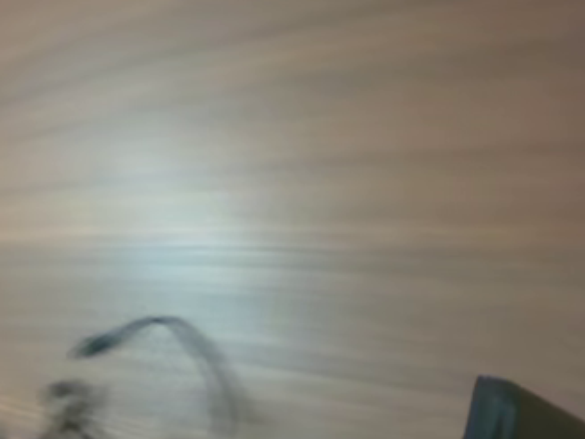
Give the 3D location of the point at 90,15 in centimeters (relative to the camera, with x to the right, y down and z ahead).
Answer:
(-18.8, -19.0, 50.8)

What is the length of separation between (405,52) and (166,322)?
0.246 meters

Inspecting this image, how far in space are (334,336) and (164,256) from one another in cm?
14.1

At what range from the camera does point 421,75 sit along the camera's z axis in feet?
1.222

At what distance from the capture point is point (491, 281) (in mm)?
338

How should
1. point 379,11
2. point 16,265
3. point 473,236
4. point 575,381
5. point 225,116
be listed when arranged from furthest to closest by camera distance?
point 16,265, point 225,116, point 379,11, point 473,236, point 575,381

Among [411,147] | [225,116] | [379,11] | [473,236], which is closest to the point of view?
[473,236]

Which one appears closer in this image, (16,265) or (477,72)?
(477,72)

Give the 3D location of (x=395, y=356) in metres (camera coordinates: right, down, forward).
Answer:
(0.057, 0.078, 0.351)

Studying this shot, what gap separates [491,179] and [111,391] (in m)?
0.301

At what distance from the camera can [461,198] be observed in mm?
351

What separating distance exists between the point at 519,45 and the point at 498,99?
3.3 cm

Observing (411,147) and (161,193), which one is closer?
(411,147)

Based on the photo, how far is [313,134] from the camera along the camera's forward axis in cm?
39.5

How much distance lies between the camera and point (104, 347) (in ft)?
1.426

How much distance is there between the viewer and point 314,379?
0.367 metres

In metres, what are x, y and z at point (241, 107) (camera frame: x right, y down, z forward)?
(-0.038, -0.082, 0.423)

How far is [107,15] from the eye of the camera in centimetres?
49.7

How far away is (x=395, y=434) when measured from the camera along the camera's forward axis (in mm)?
343

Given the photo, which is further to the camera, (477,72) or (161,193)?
(161,193)

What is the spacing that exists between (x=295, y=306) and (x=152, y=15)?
0.908ft

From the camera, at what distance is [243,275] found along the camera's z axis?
39.8 centimetres
